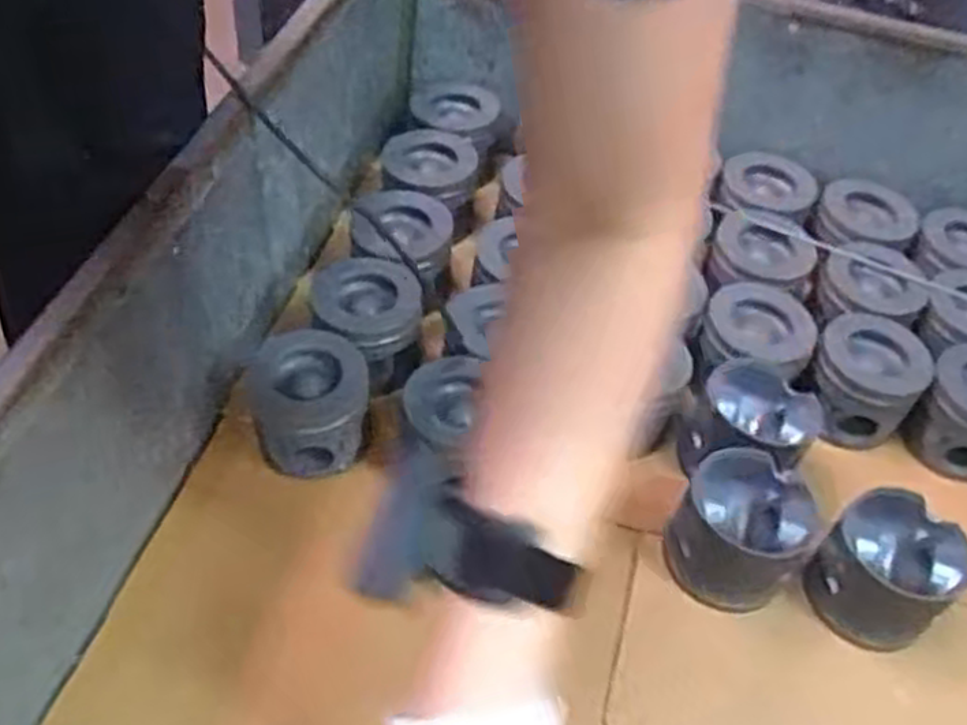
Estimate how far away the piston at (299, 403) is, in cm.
75.7
